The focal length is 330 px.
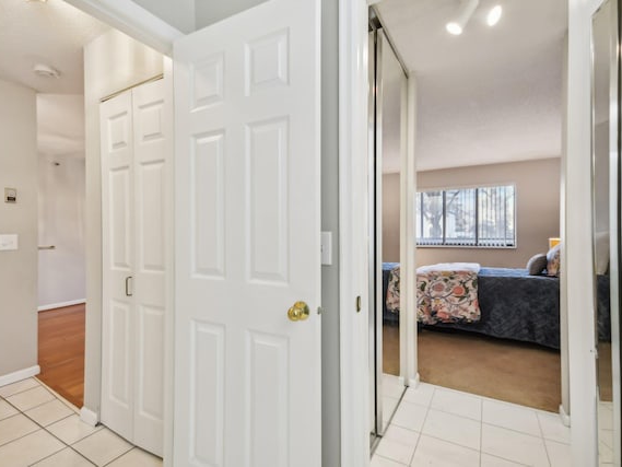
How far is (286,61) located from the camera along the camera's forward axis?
1165mm

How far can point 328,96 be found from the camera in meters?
1.23

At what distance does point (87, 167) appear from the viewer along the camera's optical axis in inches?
81.0

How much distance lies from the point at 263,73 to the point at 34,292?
2935mm

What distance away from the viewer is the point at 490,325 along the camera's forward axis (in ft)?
11.5

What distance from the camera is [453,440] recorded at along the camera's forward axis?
6.25ft

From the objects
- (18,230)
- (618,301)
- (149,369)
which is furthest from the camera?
(18,230)

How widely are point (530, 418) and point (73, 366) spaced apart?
359 centimetres

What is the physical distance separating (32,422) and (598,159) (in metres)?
3.23

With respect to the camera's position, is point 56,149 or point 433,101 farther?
point 56,149

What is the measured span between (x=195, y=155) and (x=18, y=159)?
2.31m

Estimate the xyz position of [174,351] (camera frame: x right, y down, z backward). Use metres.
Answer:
(-0.63, 0.54, -1.49)

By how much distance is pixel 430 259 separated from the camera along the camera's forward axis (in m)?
6.65

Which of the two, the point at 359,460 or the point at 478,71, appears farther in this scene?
the point at 478,71

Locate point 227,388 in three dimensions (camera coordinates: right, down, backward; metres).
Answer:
(-0.33, 0.62, -1.30)

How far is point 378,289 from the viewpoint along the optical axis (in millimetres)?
1857

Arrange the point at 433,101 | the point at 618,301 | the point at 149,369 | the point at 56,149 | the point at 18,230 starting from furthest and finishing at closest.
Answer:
the point at 56,149, the point at 433,101, the point at 18,230, the point at 149,369, the point at 618,301

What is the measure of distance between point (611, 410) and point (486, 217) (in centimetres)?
572

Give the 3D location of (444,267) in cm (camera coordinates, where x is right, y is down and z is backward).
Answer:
(163, 42, -405)

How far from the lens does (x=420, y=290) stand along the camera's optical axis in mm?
3730

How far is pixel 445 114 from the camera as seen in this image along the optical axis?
144 inches

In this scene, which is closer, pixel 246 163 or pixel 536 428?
pixel 246 163

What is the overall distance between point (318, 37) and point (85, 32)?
169 cm
